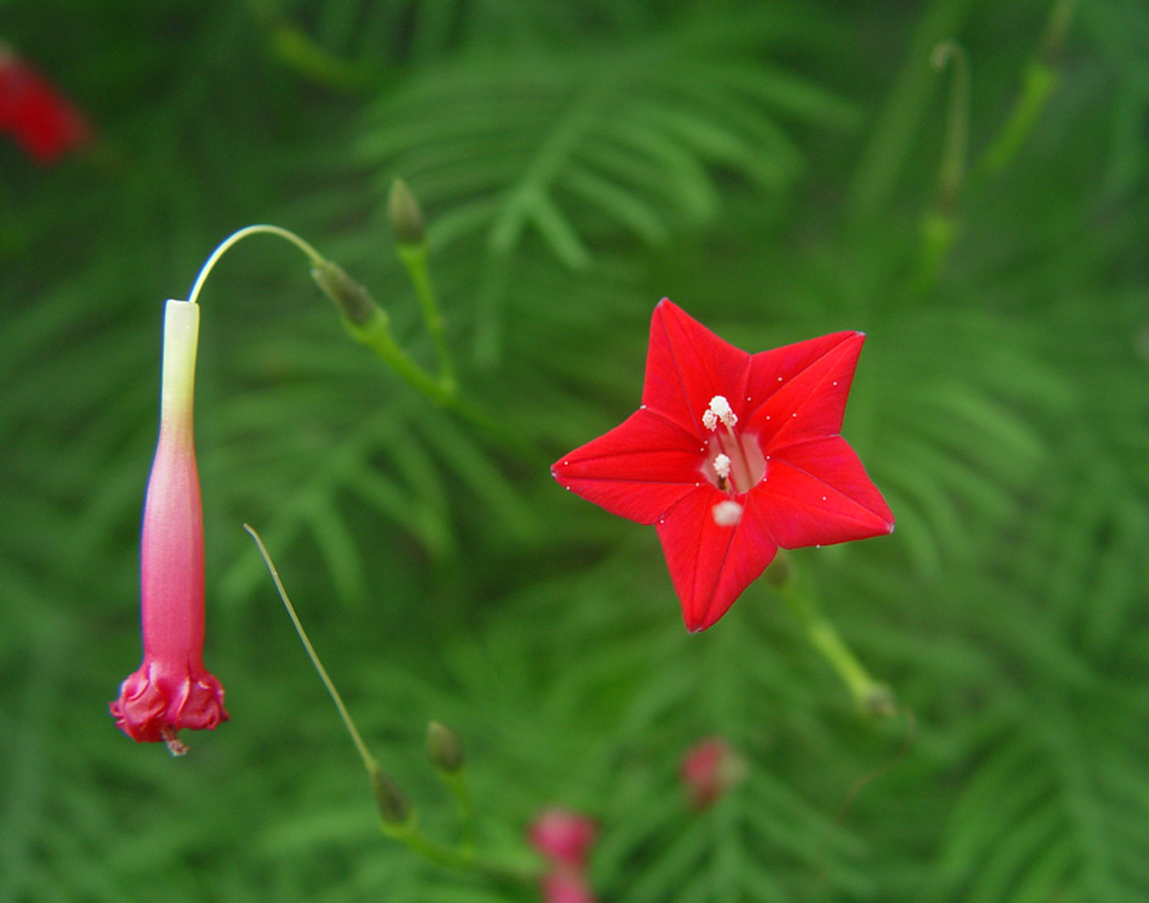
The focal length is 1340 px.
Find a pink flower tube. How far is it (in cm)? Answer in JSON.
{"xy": [171, 569], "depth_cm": 8.1}
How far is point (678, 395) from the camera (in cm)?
8.6
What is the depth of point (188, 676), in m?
0.081
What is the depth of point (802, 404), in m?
0.085
